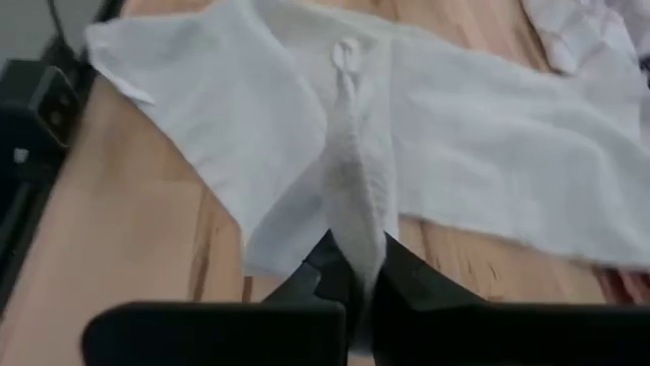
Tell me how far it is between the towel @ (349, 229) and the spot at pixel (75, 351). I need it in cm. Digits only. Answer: 19.7
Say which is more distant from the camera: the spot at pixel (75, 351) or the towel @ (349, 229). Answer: spot at pixel (75, 351)
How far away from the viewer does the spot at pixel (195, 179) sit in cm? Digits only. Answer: 25.6
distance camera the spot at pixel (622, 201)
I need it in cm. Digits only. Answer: 34.4
